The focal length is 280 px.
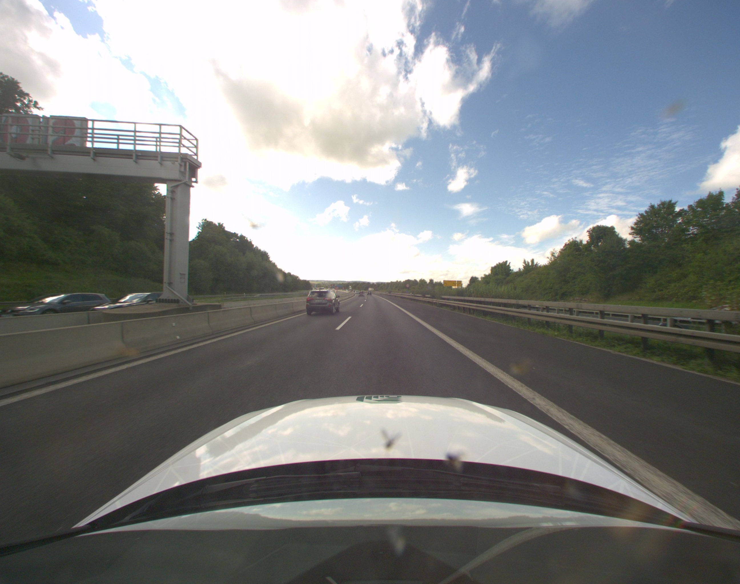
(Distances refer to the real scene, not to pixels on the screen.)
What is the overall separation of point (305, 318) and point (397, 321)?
6010mm

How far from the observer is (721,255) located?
24.3 metres

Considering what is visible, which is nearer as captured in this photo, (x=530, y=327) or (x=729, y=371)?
(x=729, y=371)

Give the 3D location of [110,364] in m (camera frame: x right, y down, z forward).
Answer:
(-6.01, 1.66, 6.29)

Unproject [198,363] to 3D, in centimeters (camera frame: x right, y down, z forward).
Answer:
(-388, 158, 607)

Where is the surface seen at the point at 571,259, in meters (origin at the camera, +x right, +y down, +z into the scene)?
(35.12, -5.51, 49.43)

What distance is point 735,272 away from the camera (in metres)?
23.6

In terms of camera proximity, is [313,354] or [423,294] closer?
[313,354]

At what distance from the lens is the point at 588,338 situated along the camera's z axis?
8700mm

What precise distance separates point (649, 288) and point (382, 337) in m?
37.4

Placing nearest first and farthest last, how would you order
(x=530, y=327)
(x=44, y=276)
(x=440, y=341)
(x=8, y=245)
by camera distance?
(x=440, y=341) < (x=530, y=327) < (x=8, y=245) < (x=44, y=276)

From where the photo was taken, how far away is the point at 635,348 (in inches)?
283

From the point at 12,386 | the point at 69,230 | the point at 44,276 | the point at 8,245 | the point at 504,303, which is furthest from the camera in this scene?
the point at 69,230

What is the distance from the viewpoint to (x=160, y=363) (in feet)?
20.2

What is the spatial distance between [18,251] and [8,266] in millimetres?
2071

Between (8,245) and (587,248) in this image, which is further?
(587,248)

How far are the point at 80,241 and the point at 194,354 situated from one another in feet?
190

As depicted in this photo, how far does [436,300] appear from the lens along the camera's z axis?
97.7 ft

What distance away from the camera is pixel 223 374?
5.27 metres

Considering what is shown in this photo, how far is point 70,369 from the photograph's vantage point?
18.4ft

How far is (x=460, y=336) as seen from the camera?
924 centimetres

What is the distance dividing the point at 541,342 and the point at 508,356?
2508 millimetres

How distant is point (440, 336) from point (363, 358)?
385 centimetres
